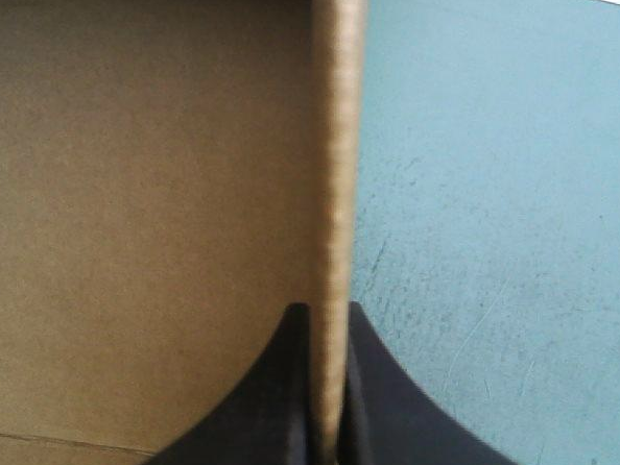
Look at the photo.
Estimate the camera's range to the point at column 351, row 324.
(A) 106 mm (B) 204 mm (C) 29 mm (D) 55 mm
(A) 106 mm
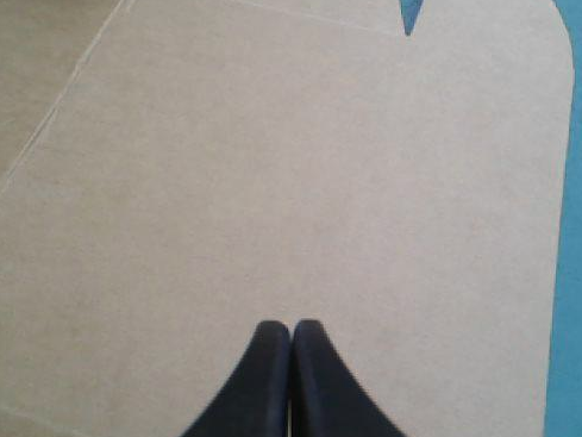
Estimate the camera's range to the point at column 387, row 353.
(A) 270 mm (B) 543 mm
(A) 270 mm
